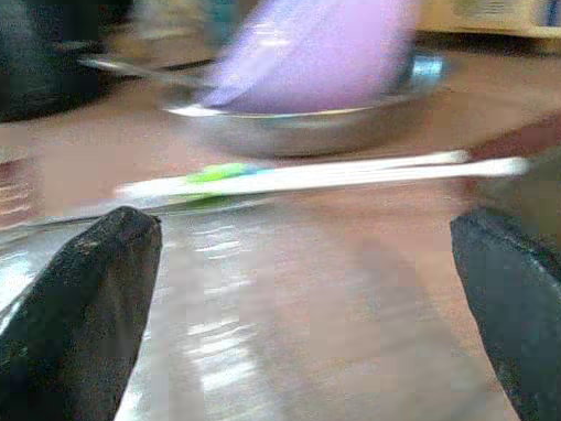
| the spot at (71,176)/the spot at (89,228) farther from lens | the spot at (71,176) |
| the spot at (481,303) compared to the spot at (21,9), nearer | the spot at (481,303) |
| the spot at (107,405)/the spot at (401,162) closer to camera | the spot at (107,405) |
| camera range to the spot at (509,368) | 8.0 cm |
